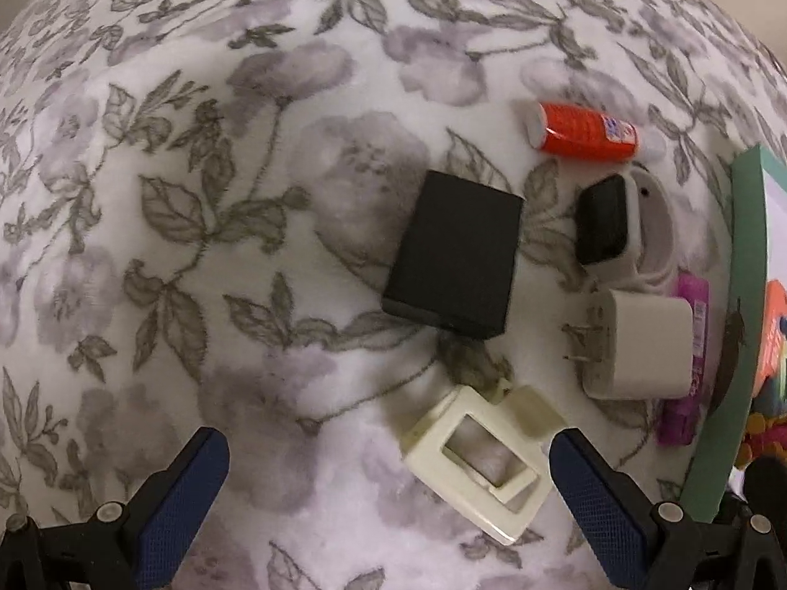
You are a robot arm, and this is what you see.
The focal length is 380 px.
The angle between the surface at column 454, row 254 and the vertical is 86 deg.
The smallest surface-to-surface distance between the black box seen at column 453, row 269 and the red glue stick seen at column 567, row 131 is 38 mm.
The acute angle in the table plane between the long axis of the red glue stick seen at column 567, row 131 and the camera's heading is 90 deg.
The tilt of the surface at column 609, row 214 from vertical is 16 deg.
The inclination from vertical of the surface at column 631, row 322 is 89 deg.
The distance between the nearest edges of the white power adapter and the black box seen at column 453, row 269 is 37 mm.
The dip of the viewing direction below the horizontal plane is 80 deg.
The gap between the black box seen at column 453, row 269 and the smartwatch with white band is 33 mm.
